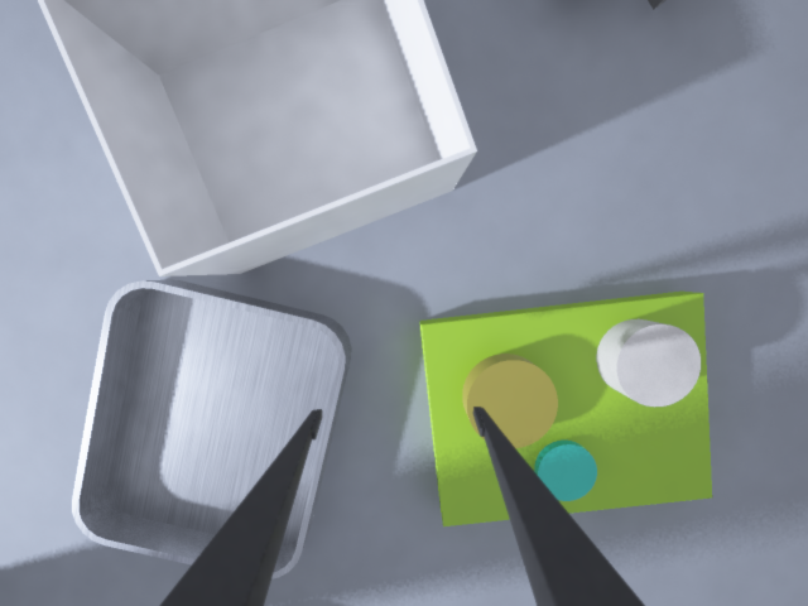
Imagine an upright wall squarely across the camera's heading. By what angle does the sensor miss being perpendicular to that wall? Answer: about 5 degrees
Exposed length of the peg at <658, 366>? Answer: about 0.02m
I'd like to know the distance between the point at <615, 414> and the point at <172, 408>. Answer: about 0.29m
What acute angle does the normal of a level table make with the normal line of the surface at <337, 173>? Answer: about 0 degrees
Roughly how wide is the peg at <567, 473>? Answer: about 0.04m
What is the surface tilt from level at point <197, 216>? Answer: about 90 degrees
